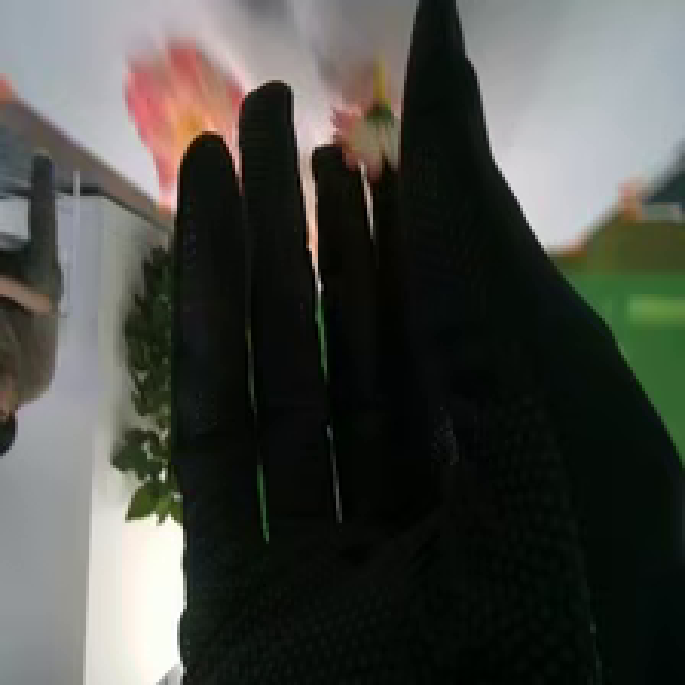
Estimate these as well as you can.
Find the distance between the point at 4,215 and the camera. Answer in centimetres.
200.9 cm or so.
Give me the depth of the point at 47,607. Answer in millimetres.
The camera is 2320 mm from the point at 47,607.
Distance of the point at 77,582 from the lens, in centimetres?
The camera is 232.4 cm from the point at 77,582.
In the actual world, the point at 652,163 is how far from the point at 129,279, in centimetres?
I get 297.4 cm.
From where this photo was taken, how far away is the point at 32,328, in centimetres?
Roughly 178.2 cm.
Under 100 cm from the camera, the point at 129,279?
no
